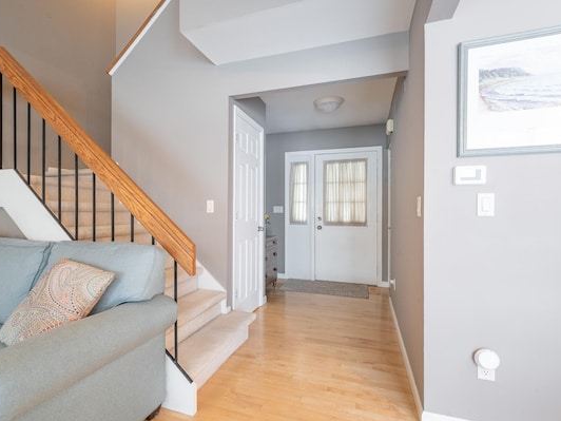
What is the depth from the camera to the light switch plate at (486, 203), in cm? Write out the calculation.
Edge pixels: (485, 192), (485, 217)
True size parallel to the image plane ≈ 11.6 cm
Size in the image = 217 − 192 = 25 px
Focal length ≈ 320 px
Distance = focal length × true size ÷ size in the image = 320 × 11.6 ÷ 25 = 148.5 cm
